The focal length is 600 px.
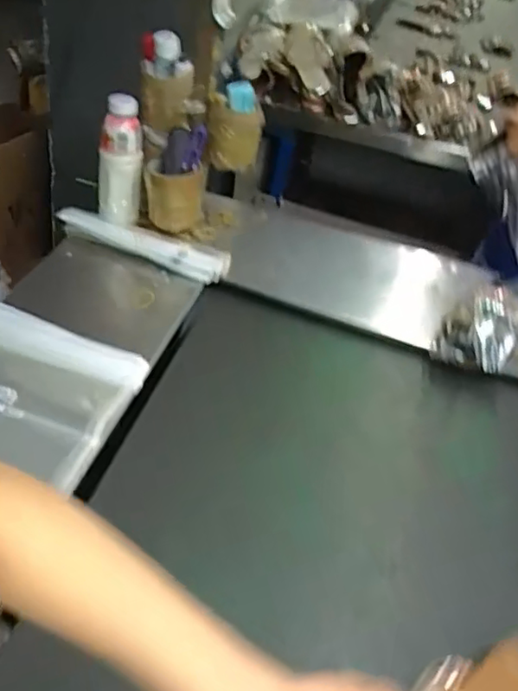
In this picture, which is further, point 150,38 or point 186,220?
point 186,220

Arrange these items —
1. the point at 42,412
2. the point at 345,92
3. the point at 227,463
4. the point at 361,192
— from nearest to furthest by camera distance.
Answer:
1. the point at 42,412
2. the point at 227,463
3. the point at 345,92
4. the point at 361,192

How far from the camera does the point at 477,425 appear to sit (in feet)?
2.826

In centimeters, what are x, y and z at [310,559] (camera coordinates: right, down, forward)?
(6.5, 28.1, 86.1)

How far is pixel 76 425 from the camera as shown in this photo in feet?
2.109

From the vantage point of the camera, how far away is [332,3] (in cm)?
162.0

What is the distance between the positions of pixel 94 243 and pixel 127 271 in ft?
0.236

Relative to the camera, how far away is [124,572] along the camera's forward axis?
0.334 meters

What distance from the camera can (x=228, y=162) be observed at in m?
0.876

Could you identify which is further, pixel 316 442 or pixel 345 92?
pixel 345 92

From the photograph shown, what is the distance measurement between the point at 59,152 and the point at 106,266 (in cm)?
99.0

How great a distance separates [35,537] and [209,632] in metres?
0.113

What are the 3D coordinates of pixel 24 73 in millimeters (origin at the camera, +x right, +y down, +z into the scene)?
(-918, -1066, 2168)

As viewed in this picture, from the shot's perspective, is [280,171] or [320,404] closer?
[320,404]

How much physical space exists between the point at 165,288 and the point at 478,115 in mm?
1176

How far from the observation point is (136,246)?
2.927 feet

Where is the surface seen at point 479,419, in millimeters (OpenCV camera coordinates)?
(292, 95, 863)

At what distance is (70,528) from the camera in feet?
1.060

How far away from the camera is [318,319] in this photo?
90.5 cm

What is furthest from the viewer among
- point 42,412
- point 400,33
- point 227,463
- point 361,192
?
point 400,33

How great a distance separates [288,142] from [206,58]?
2.303 feet

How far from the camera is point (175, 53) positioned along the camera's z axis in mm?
806

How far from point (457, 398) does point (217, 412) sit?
329mm
